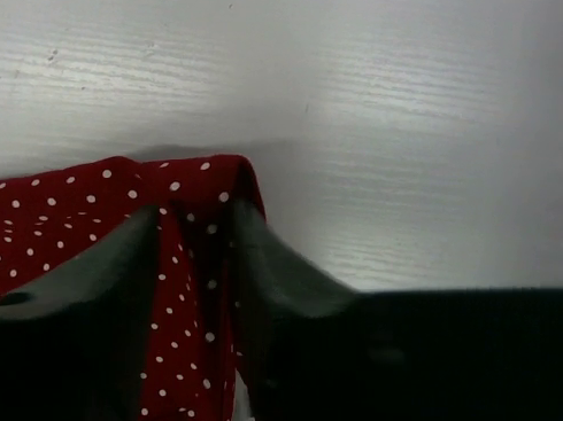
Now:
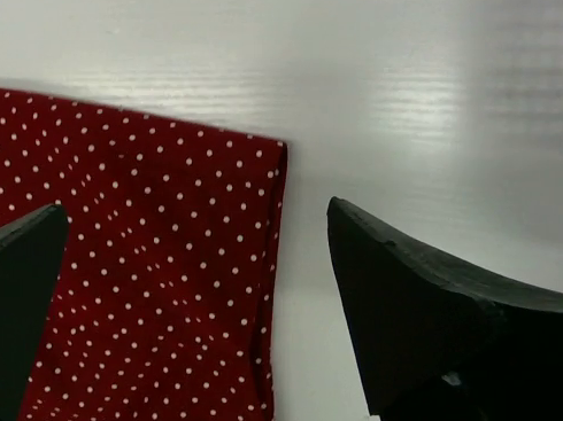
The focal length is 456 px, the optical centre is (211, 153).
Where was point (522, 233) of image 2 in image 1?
out of view
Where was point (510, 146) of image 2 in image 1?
hidden
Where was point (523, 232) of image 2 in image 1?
out of view
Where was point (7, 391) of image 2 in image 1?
on the gripper
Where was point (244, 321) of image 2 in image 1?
out of view
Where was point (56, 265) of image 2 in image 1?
on the gripper
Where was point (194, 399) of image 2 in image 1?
out of view
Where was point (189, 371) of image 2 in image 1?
out of view
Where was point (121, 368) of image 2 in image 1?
out of view
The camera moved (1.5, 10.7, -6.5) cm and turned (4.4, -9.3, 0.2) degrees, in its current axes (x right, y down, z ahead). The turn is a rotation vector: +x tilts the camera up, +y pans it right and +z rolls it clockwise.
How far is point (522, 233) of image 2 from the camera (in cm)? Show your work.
In image 1: out of view, so can't triangulate
Depth ≈ 22.2 cm
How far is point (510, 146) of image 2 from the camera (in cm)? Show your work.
In image 1: hidden, so can't triangulate
Depth ≈ 22.0 cm
